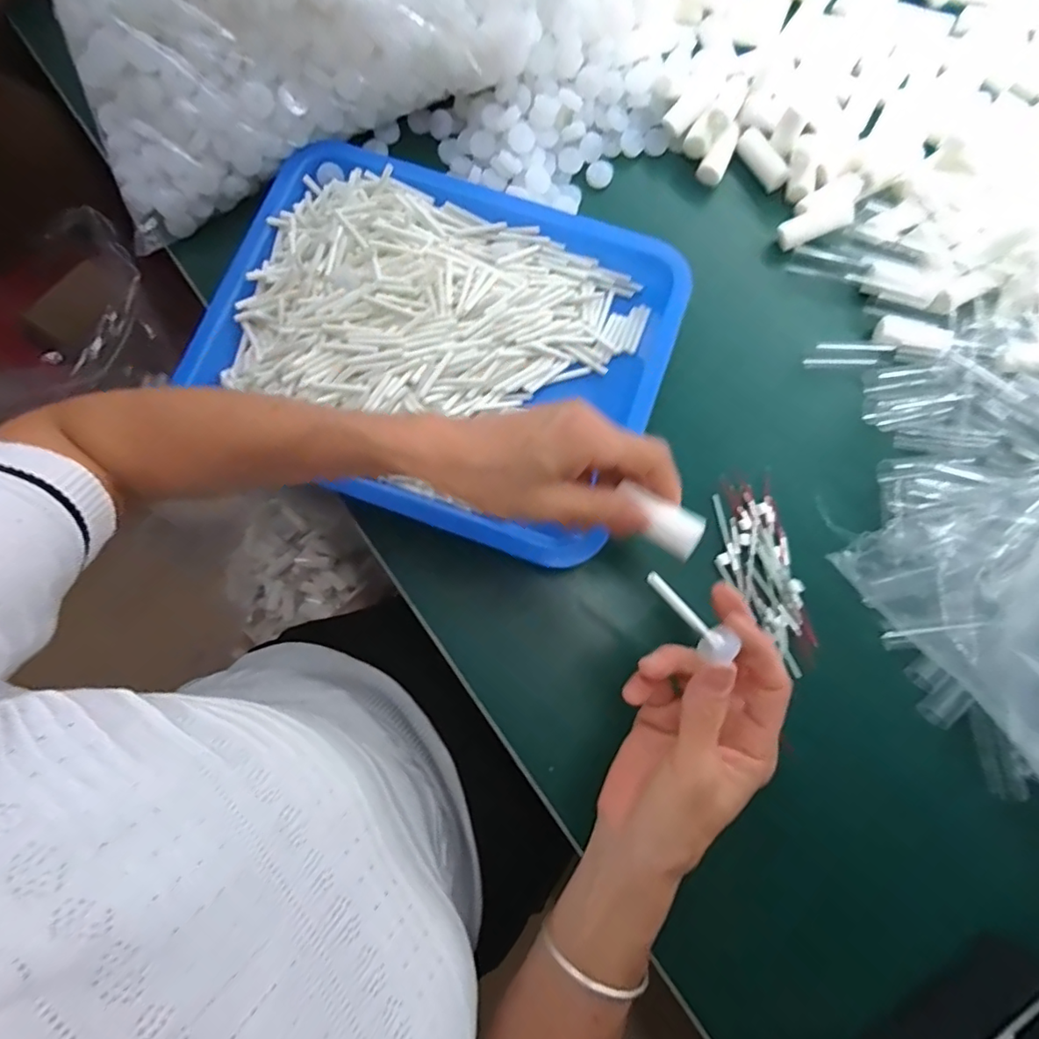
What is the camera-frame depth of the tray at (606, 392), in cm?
41.3
